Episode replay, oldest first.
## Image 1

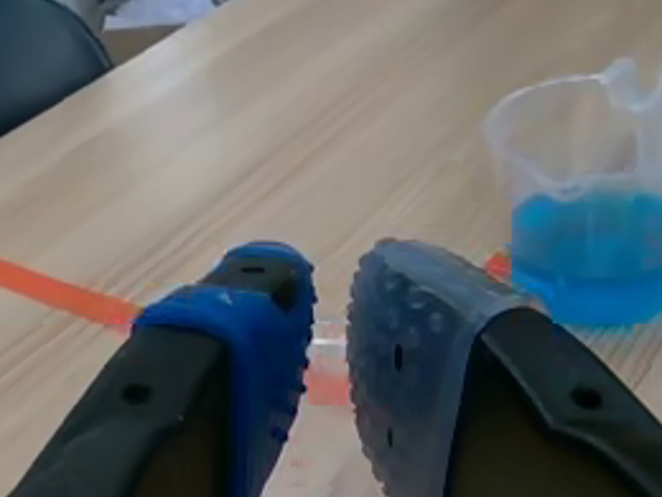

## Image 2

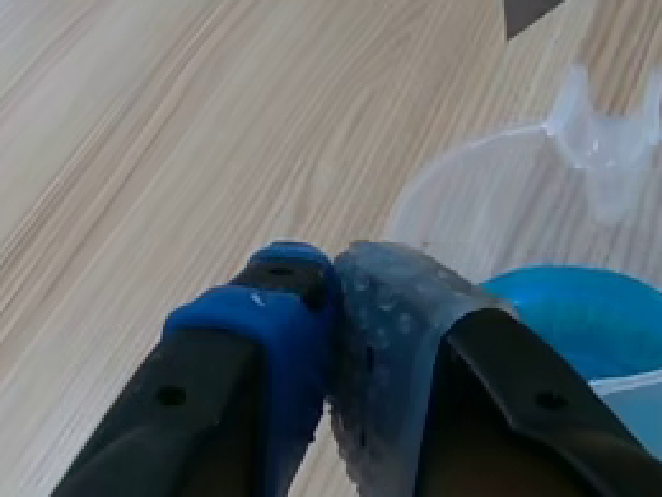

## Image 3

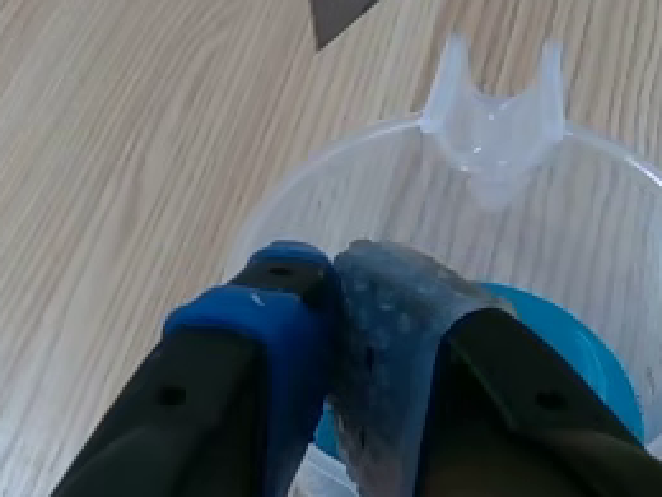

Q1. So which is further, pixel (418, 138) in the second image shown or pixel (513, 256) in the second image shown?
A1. pixel (418, 138) in the second image shown

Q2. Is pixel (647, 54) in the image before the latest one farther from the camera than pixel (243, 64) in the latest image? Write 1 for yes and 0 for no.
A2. 1

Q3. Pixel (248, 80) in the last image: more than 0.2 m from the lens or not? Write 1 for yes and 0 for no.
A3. 1

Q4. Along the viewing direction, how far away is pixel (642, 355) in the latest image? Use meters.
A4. approximately 0.221 m

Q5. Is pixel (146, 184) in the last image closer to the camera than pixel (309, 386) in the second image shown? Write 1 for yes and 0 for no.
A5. 0

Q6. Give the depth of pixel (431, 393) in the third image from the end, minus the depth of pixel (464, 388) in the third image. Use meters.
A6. 0.036 m

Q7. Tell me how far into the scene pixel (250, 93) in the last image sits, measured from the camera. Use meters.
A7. approximately 0.361 m

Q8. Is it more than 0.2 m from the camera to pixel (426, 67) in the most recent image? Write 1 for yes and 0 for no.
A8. 1

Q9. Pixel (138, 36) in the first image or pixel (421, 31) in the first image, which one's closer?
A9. pixel (421, 31) in the first image

